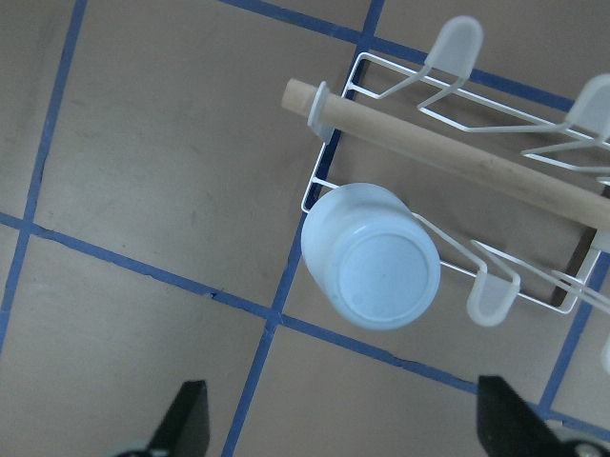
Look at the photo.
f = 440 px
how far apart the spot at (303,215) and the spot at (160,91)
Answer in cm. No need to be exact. 16
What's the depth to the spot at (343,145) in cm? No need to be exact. 36
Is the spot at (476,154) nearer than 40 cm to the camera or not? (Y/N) Y
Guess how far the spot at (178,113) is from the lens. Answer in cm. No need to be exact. 37
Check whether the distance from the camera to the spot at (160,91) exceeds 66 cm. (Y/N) N
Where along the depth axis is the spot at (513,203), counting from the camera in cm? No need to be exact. 35
